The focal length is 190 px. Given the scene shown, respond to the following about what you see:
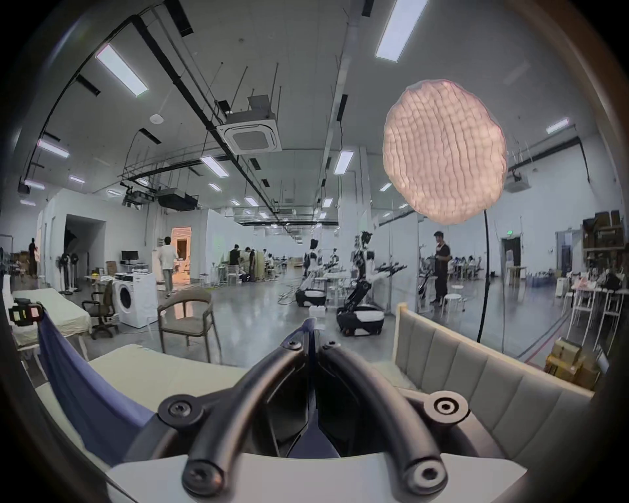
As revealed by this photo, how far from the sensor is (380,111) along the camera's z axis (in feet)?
13.327

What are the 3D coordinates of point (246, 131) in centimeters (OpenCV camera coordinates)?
(-119.1, -209.3, 265.9)

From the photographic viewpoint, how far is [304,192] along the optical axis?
8.398m

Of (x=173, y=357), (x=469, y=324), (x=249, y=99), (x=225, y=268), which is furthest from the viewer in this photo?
(x=225, y=268)

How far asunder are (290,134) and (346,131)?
6.137 ft

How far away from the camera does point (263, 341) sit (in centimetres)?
235.4

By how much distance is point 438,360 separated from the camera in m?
0.607

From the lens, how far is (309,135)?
5499 mm

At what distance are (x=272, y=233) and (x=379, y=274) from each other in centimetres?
626.5

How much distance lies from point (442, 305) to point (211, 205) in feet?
29.581

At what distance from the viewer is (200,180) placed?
23.047ft

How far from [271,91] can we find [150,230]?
6758 mm

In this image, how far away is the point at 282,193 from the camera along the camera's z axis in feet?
27.777

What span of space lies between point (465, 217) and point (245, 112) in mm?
3451

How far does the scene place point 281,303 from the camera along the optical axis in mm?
4445

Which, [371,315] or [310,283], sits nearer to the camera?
[371,315]

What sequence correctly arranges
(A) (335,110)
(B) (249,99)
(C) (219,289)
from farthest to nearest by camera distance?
1. (C) (219,289)
2. (B) (249,99)
3. (A) (335,110)

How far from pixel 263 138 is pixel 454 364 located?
3791 mm

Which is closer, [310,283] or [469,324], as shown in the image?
[469,324]

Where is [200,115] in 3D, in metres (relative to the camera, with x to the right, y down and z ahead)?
(-2.054, -2.465, 2.344)

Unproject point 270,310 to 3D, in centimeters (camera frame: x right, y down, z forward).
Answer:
(-97.9, 128.4, 388.0)

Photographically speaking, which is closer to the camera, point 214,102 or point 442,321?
point 442,321

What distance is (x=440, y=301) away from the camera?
365.7 cm
